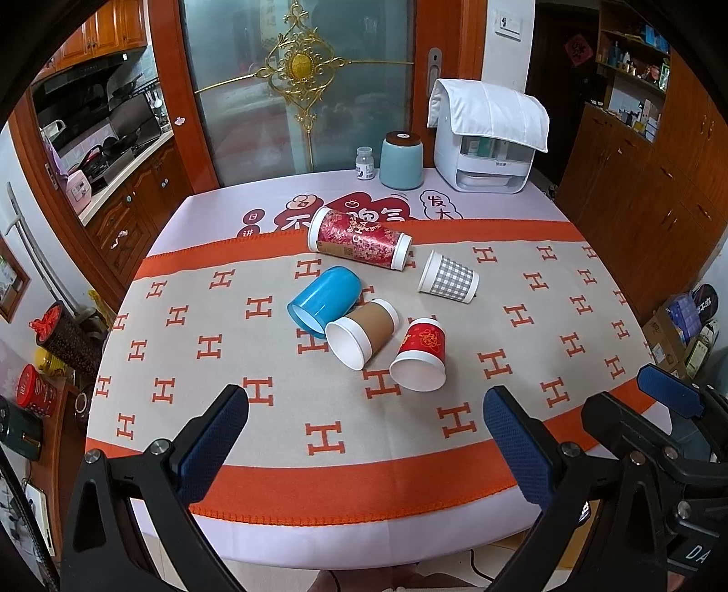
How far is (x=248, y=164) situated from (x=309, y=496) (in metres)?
0.841

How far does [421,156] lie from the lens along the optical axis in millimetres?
598

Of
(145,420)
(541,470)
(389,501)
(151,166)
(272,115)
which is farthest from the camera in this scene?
(151,166)

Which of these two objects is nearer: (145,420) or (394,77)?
(145,420)

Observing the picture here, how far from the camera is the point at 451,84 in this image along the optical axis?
1.488 ft

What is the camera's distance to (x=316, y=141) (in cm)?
69.9

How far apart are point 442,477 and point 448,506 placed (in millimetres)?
39

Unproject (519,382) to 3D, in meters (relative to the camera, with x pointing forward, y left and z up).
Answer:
(0.353, -0.230, -0.107)

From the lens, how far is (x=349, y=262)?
0.498 m

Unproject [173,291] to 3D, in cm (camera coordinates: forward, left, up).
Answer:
(46.9, 38.0, 3.6)

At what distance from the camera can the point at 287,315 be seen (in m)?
0.432

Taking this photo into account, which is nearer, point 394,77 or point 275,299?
point 275,299

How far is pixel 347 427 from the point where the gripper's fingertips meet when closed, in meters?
0.229

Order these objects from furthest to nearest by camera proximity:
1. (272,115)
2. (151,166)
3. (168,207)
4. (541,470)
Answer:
(168,207), (151,166), (272,115), (541,470)

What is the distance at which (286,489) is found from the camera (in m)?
0.278

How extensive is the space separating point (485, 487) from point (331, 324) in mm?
289

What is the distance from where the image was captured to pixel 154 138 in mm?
1343

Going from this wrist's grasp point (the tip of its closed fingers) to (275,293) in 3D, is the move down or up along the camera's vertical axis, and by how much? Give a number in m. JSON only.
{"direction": "up", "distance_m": 0.062}

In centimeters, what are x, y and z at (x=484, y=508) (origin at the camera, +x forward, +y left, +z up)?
(25.4, -14.9, -24.4)

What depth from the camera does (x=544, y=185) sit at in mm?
2148

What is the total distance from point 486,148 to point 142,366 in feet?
2.893

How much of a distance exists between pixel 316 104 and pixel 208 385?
2.349 feet

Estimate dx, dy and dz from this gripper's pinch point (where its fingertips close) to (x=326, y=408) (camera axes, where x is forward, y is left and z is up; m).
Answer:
(0.213, 0.046, -0.094)

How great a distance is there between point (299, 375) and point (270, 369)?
44 mm

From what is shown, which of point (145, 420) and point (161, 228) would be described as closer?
point (145, 420)

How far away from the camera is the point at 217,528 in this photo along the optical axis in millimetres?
236

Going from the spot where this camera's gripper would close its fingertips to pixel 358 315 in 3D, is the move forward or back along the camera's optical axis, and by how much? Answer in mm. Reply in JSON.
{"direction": "forward", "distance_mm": 224}
